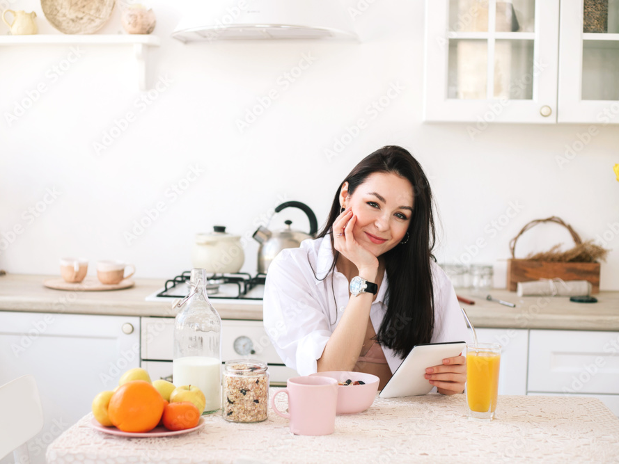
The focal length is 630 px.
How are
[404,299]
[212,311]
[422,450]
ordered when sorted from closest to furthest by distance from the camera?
[422,450], [212,311], [404,299]

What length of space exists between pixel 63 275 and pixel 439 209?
60.9 inches

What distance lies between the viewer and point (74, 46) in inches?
108

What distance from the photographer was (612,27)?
2351 millimetres

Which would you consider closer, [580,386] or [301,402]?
[301,402]

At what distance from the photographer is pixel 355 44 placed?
266 centimetres

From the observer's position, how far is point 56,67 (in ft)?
9.04

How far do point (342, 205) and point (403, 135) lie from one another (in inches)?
42.3

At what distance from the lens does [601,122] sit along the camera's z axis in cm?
232

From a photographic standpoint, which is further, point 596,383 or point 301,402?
point 596,383

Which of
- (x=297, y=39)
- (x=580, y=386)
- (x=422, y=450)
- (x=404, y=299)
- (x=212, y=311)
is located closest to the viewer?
(x=422, y=450)

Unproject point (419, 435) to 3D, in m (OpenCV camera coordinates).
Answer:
(0.19, 0.34, 1.06)

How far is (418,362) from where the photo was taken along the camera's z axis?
1263 mm

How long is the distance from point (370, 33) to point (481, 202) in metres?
0.86

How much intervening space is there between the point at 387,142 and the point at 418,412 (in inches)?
66.1

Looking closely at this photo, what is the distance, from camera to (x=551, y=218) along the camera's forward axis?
2.65 meters

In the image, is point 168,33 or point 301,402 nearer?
point 301,402

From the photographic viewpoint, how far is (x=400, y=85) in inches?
105

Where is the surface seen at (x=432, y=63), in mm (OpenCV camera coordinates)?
(462, -632, 2357)

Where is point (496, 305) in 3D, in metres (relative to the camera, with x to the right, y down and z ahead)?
(0.68, 0.27, 2.29)

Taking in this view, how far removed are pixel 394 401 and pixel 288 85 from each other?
175cm

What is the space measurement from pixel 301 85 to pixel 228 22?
2.26 feet

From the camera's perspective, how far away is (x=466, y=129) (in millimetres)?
2673
